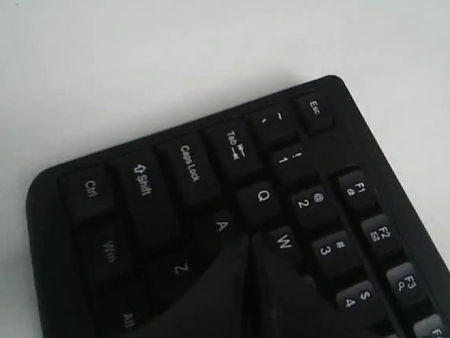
- Quick one: lateral offset from the jaws to the keyboard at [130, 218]? (in mm) Tell me briefly.
- 43 mm left, more or less.
- How far is the keyboard from the tool's pointing line, up or down, in the wrist camera image? (in mm) Answer in a sentence.
- Moving 8 mm up aligns it.
- how far ahead along the gripper direction is the keyboard
(in mm) Answer in a sentence.
- The keyboard is 28 mm ahead.
